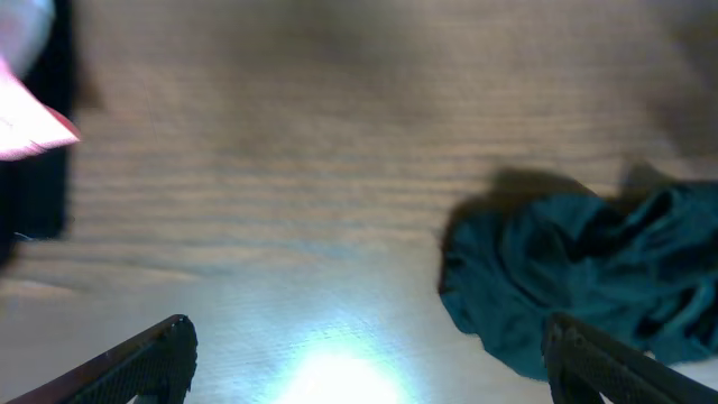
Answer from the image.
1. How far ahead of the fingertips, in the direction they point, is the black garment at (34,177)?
12.8cm
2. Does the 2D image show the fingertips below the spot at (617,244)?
yes
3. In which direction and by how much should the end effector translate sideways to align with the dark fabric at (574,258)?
14.2cm to the right
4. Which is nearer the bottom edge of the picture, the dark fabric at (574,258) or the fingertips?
the fingertips
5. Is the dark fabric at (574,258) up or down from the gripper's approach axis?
down
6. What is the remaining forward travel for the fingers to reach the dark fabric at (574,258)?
13.0cm
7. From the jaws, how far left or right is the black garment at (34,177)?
19.5cm to the left
